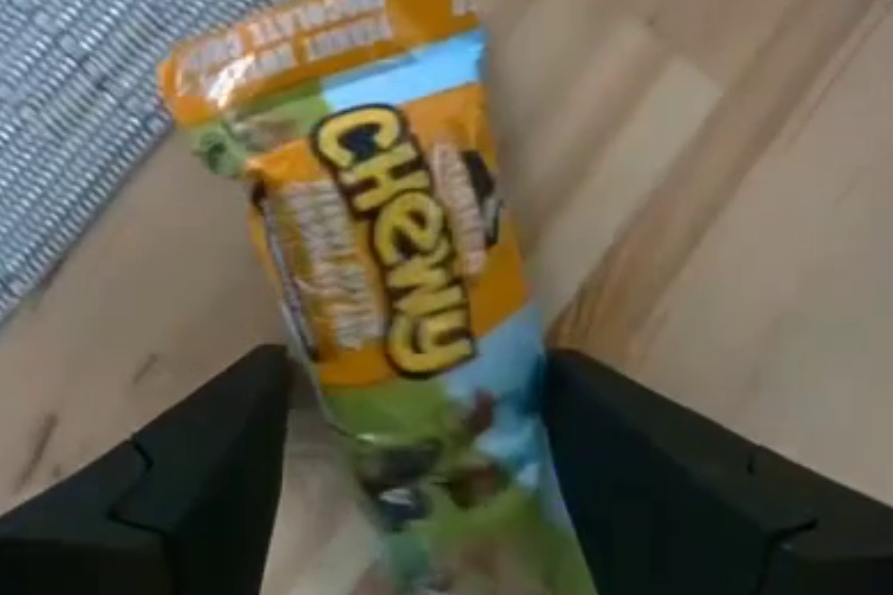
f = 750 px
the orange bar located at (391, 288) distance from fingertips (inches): 1
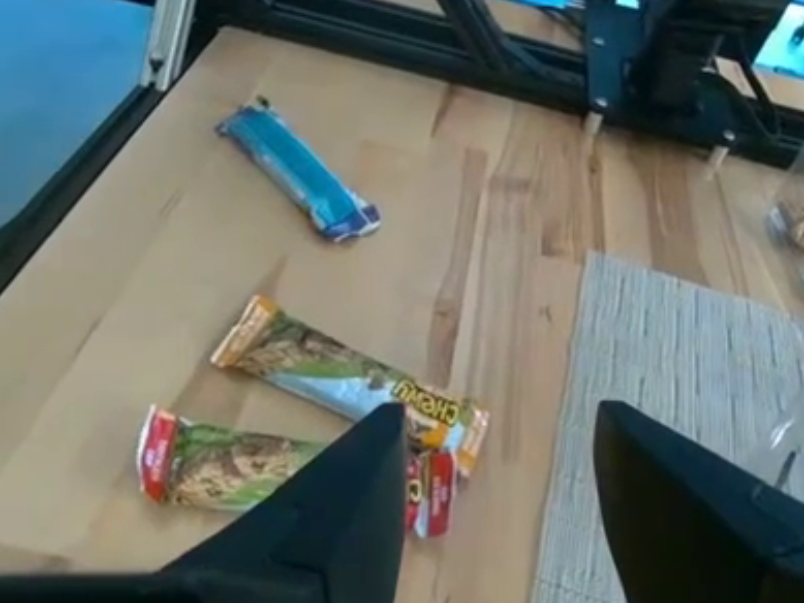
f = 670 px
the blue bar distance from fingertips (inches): 13
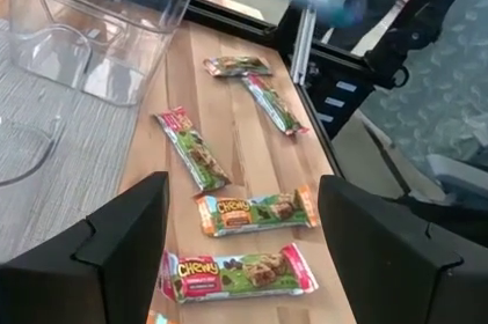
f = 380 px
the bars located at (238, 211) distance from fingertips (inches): 10
